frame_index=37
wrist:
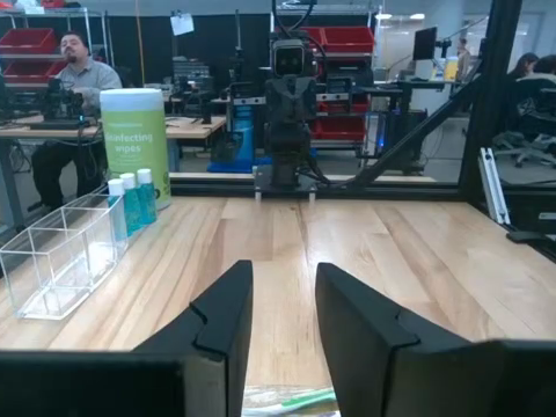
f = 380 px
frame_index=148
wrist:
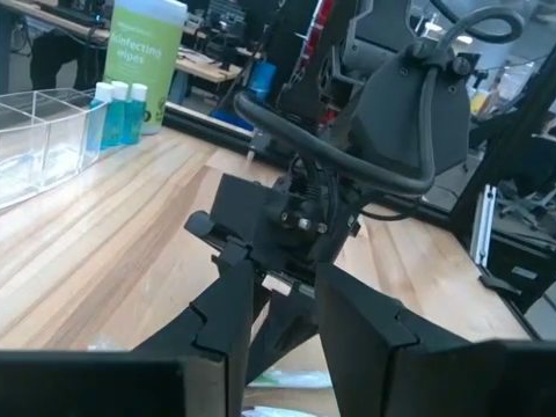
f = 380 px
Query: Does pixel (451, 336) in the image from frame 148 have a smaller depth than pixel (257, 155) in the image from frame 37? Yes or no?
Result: Yes.
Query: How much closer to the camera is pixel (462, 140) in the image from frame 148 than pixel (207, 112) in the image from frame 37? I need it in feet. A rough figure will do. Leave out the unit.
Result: 7
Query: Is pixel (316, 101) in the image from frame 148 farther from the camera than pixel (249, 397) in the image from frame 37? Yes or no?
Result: Yes.
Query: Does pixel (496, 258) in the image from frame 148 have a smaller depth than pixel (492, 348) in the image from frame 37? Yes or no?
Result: No.
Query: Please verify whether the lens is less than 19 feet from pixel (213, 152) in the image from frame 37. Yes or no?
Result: Yes.
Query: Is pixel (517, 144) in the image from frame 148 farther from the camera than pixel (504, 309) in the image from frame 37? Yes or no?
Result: Yes.
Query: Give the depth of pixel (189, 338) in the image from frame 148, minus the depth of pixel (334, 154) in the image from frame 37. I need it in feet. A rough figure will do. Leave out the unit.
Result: -13
